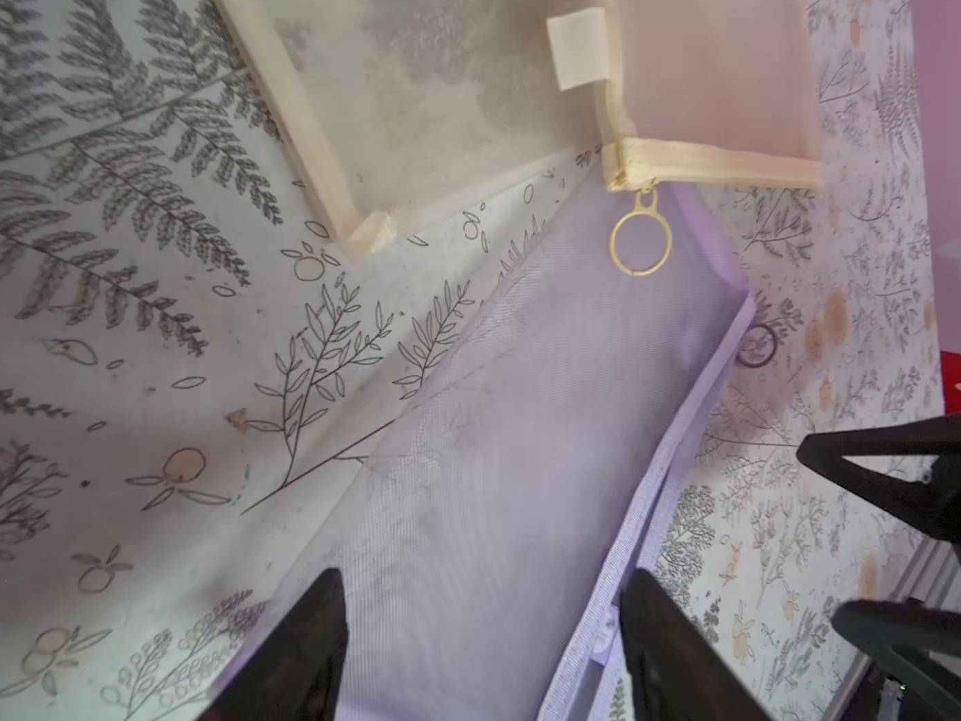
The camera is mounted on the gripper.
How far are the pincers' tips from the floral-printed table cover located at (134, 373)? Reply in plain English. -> The gap from the gripper tips to the floral-printed table cover is around 9.5 cm.
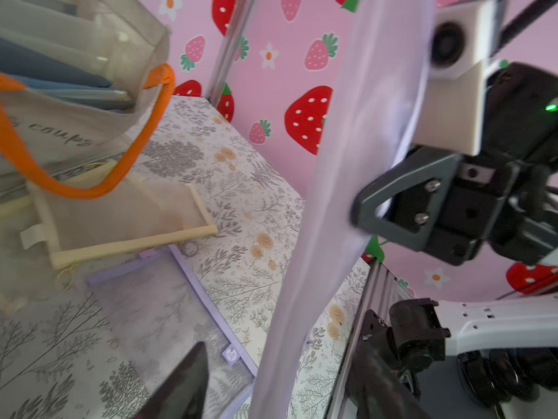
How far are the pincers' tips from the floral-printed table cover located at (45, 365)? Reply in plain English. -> The gap from the gripper tips to the floral-printed table cover is around 27.4 cm.
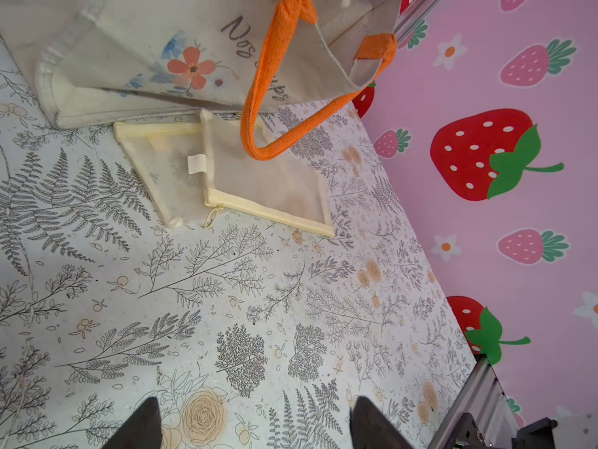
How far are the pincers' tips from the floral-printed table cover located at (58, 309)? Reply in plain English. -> The gap from the gripper tips to the floral-printed table cover is around 18.2 cm.
